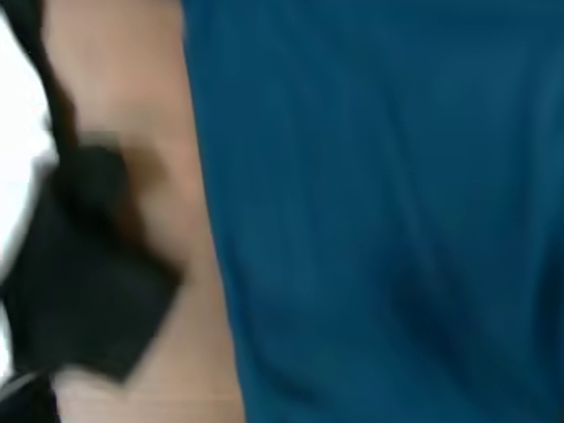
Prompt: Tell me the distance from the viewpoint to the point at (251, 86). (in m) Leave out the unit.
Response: 0.368

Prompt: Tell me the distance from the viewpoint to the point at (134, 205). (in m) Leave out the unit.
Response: 0.369

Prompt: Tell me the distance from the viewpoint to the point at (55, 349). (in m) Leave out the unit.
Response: 0.355

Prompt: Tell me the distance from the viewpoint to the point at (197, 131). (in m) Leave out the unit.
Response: 0.367

